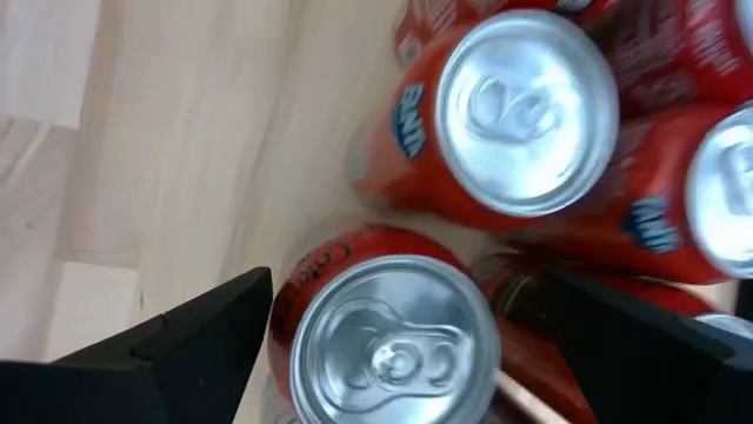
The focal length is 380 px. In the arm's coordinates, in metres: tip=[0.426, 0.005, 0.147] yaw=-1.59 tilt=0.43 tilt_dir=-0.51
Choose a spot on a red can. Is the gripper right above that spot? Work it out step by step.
Red can: pixel (388, 336)
Going straight down, the gripper lands at: (410, 279)
Gap right in the image: about -0.011 m
Gap up in the image: about -0.011 m
Image right, in the arm's axes = (cos(yaw), sin(yaw)) = (cos(-1.59), sin(-1.59)) = (-0.019, -1.000)
Image up, in the arm's axes = (-sin(yaw), cos(yaw)) = (1.000, -0.019)
Move = gap right * image right + gap up * image up = -0.011 * (-0.019, -1.000) + (-0.011) * (1.000, -0.019) = (-0.011, 0.011) m
Target = tip + move = (0.426, 0.005) + (-0.011, 0.011) = (0.415, 0.016) m
Distance to move = sqrt((-0.011)^2 + 0.011^2) = 0.016 m
Lined up (within 0.02 m)? 0.016 < 0.02, so yes
